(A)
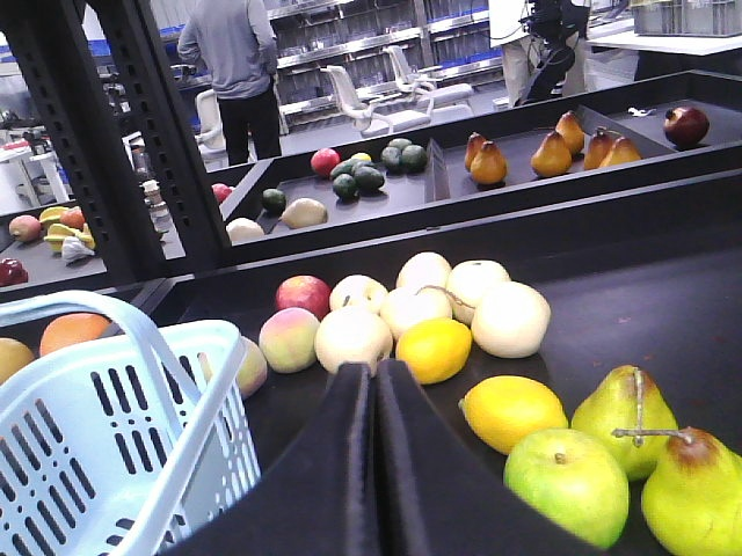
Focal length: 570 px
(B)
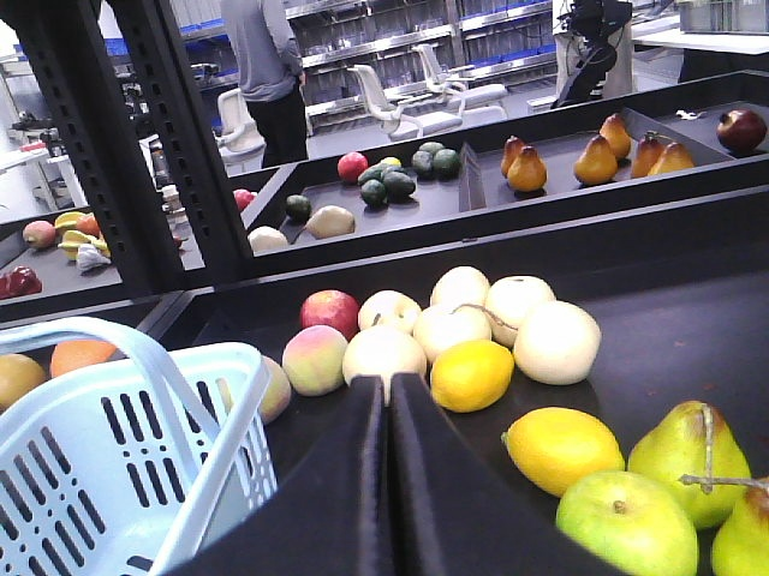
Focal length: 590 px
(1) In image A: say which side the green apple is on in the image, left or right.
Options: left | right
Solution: right
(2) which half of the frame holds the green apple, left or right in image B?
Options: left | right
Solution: right
